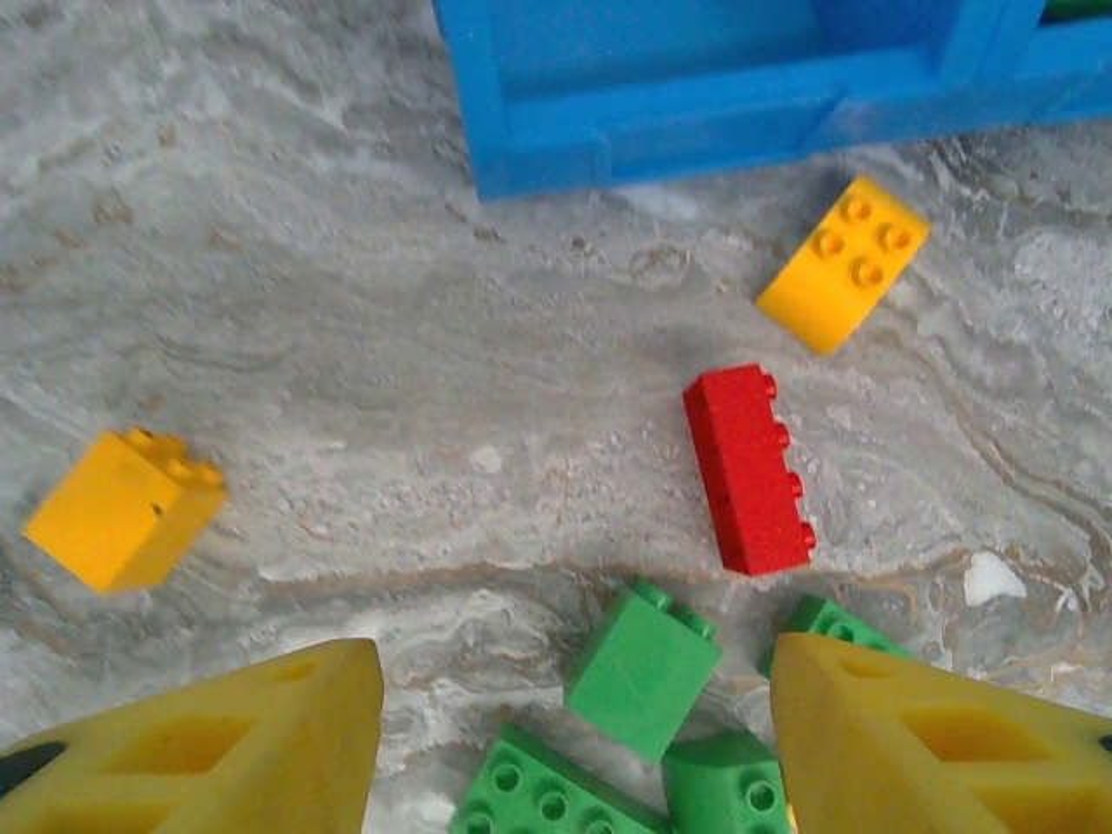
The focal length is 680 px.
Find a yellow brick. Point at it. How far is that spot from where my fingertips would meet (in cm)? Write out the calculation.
Where the fingertips would meet: at (574, 674), depth ≈ 9.3 cm
Yellow brick: at (871, 235), depth ≈ 23.2 cm
Forward = object depth - fingertip depth = 23.2 - 9.3 = 13.9 cm
Right of the fingertips ≈ 10.4 cm
Down from the fingertips ≈ -9.7 cm
Distance = √(forward² + right² + down²) = √(13.9² + 10.4² + (-9.7)²) = 19.9 cm
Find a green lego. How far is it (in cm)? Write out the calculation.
Pixel: (643, 669)
Edges: (603, 732), (682, 607)
Apparent size = √((682 - 603)² + (732 - 607)²) = 148 px
Physical size ≈ 4.6 cm
Distance = focal length · physical size / apparent size = 680 · 4.6 / 148 = 21.1 cm
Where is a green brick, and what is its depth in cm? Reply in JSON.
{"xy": [723, 782], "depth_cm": 19.8}
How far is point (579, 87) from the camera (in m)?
0.256
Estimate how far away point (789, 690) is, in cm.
8.6
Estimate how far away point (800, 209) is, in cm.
25.3
